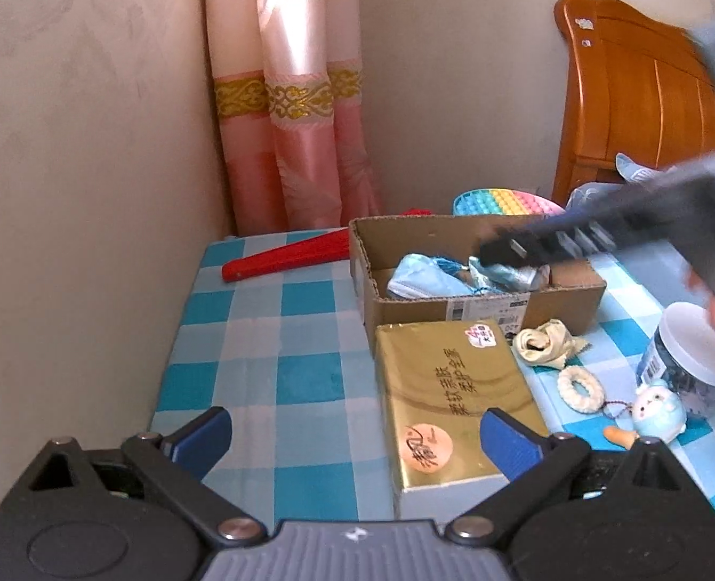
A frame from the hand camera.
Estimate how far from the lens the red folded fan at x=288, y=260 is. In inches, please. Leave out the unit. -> 17.9
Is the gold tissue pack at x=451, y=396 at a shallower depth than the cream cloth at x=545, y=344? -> yes
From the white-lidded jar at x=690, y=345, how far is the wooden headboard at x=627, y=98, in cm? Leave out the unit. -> 108.5
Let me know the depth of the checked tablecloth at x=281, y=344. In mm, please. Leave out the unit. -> 358
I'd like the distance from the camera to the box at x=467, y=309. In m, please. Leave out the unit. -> 0.306
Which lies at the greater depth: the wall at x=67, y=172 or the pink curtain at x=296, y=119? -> pink curtain
